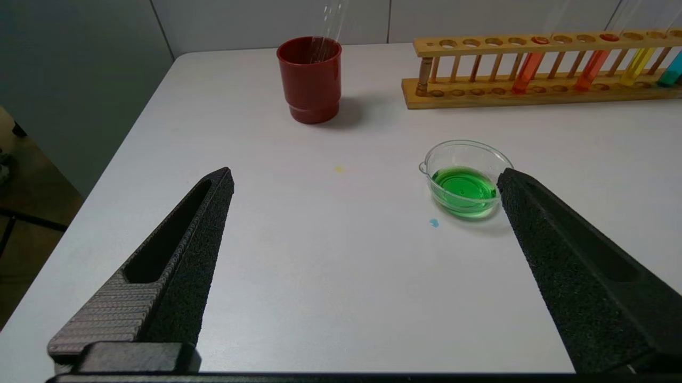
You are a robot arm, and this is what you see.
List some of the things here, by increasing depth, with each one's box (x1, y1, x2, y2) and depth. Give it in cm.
glass bowl: [419, 140, 514, 219], 39.2 cm
red plastic cup: [277, 37, 342, 124], 44.1 cm
test tube: [512, 0, 571, 94], 45.4 cm
wooden test tube rack: [402, 30, 682, 109], 55.1 cm
test tube: [575, 0, 641, 91], 62.6 cm

